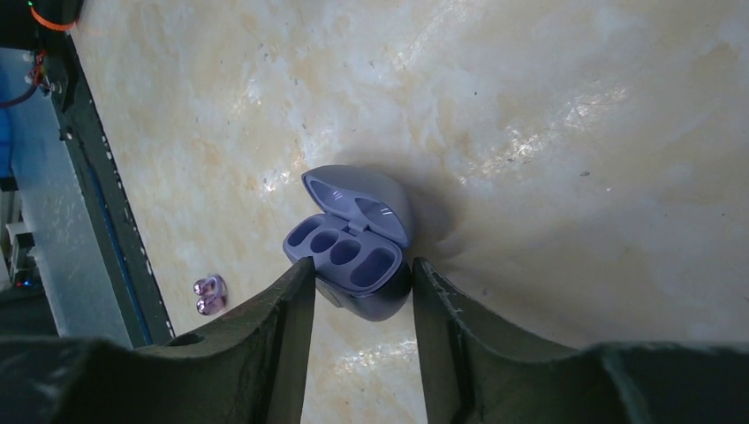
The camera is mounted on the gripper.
- What is the current distance between the fingertips and the charging case located at <354, 238> in centimetres?
- 1.2 cm.
